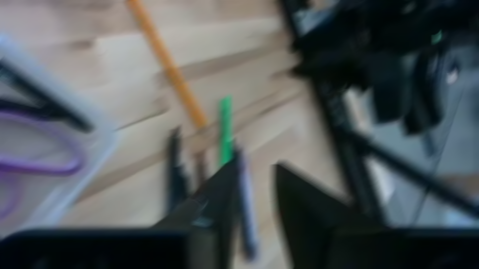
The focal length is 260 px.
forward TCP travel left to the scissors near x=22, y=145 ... 0.065 meters
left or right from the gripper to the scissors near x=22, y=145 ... Left
